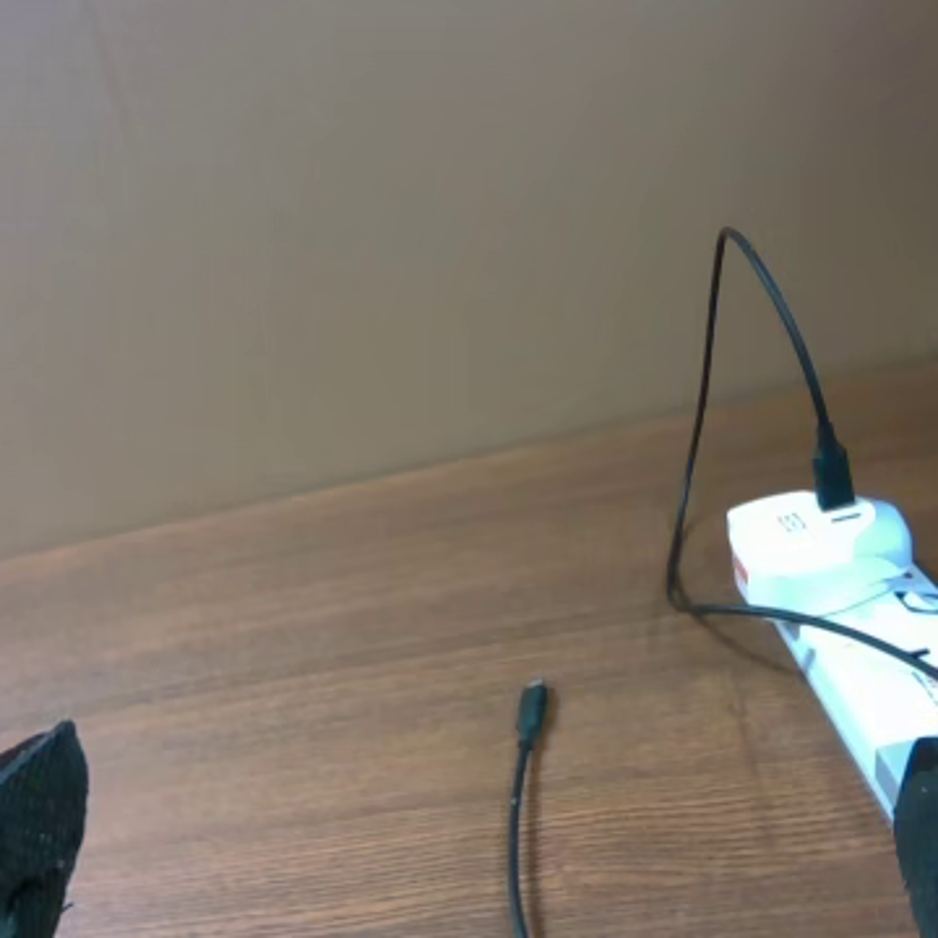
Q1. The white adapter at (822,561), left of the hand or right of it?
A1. Right.

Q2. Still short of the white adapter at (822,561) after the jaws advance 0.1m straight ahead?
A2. Yes.

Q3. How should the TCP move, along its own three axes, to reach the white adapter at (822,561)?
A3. Right 0.129m / down 0.101m / forward 0.217m.

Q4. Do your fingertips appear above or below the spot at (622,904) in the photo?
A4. Above.

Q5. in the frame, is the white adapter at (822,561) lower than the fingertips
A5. No.

